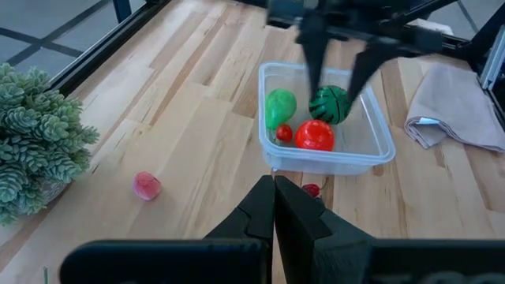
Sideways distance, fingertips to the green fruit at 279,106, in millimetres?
right by 25

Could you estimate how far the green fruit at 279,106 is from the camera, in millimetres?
367

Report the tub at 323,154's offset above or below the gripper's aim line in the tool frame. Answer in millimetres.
down by 59

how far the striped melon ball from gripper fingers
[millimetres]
286

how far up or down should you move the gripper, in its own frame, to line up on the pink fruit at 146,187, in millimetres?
down by 88

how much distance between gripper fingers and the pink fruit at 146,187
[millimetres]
225

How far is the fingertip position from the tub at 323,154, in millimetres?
207

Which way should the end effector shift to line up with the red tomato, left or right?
right

